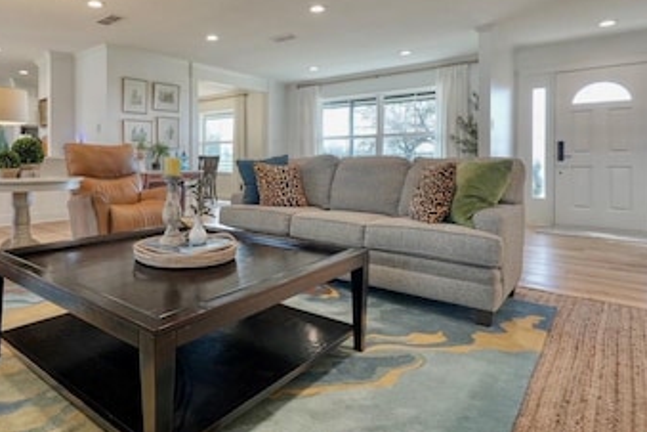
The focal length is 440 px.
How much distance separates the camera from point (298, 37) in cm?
510

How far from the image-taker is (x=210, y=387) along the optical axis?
146 cm

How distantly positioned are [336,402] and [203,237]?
2.64 feet

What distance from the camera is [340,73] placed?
7.39m

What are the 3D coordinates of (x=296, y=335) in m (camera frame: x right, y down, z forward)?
(-0.15, 0.48, 1.92)

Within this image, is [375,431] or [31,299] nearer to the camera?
[375,431]

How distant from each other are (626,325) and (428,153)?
490 cm

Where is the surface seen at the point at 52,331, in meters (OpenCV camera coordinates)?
(-1.14, 0.49, 1.70)

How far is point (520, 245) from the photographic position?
10.0ft

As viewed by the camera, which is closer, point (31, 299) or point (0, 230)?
point (31, 299)

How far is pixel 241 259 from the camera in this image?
1.96m

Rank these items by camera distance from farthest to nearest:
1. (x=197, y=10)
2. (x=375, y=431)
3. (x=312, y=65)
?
1. (x=312, y=65)
2. (x=197, y=10)
3. (x=375, y=431)

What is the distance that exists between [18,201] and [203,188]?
6.49 feet

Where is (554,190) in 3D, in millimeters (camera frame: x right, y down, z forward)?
(2626, -379, 6130)

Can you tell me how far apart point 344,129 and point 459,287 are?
572 centimetres

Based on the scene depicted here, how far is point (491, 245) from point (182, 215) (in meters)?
1.60

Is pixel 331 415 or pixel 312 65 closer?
pixel 331 415

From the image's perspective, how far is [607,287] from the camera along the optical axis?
11.6 feet

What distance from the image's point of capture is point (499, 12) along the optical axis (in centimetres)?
455

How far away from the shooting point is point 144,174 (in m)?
4.90

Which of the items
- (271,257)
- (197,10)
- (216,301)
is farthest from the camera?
(197,10)

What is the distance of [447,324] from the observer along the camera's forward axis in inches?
103

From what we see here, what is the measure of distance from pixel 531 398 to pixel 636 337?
3.30 feet
